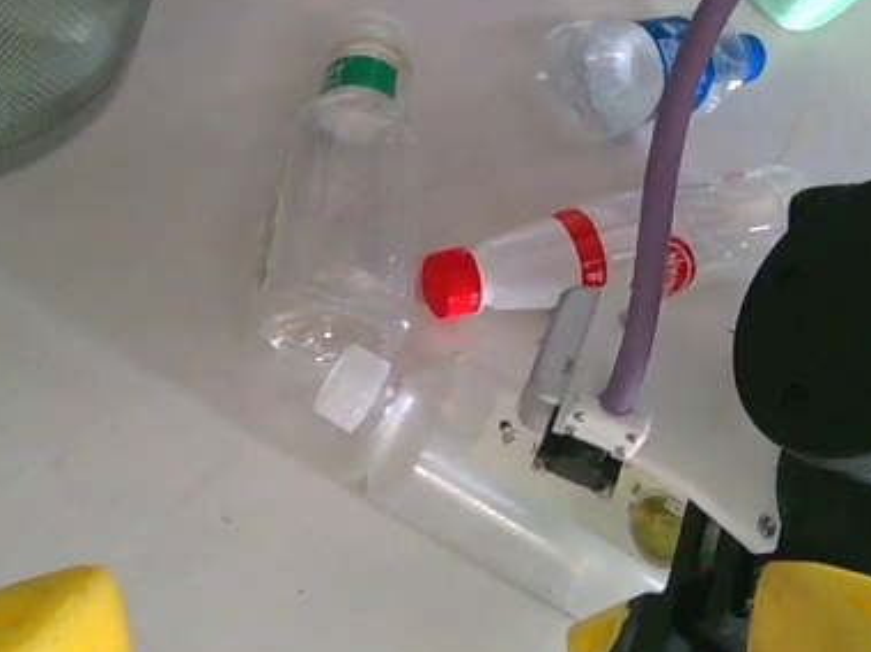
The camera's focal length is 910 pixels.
tcp to the red-capped bottle @ 596,251 along the approach axis, how far
[A] 618 mm
[B] 147 mm
[C] 301 mm
[D] 71 mm
Answer: C
In which direction and by how much should the end effector translate sideways to align with the red-capped bottle @ 596,251?
[A] 73 mm to the right
[B] 73 mm to the left
Answer: A
